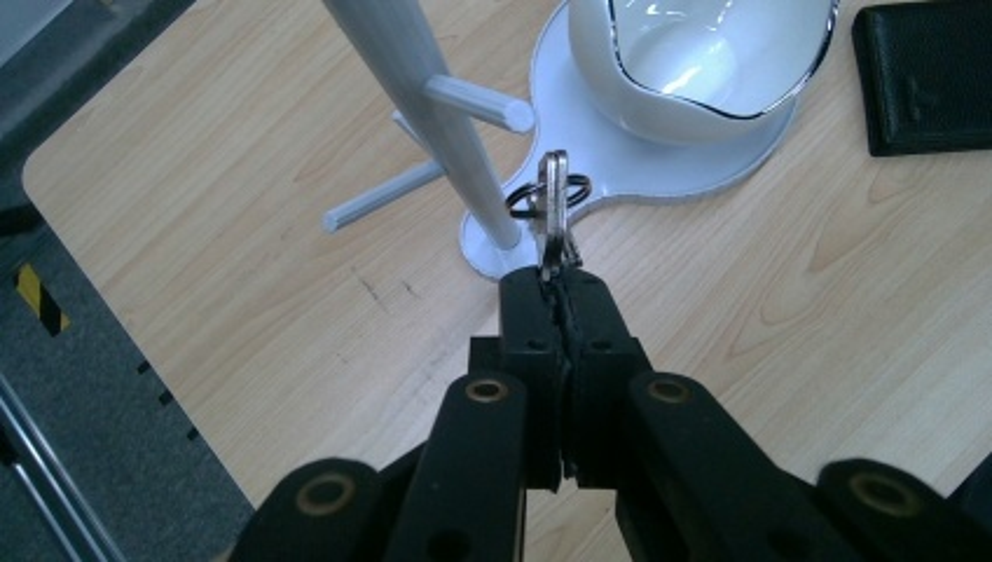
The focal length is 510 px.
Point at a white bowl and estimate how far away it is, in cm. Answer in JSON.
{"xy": [693, 64], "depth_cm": 31.6}
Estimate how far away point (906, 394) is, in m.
0.280
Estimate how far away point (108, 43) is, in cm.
112.5
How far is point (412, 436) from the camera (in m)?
0.311
